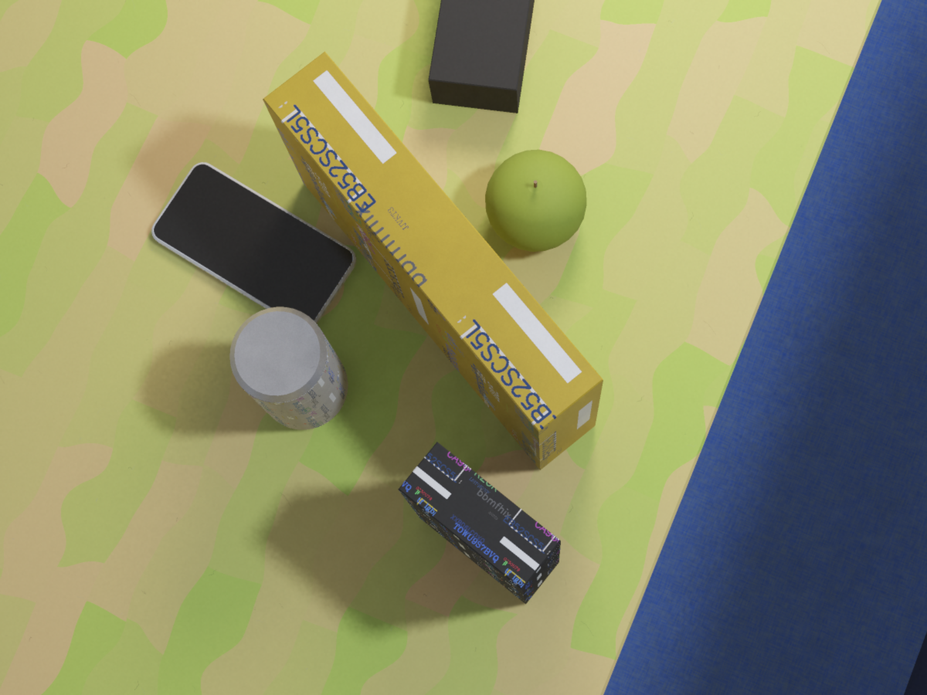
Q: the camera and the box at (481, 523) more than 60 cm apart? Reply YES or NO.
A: YES
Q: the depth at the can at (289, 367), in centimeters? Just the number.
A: 105.0
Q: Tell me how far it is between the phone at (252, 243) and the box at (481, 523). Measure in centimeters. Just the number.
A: 33.5
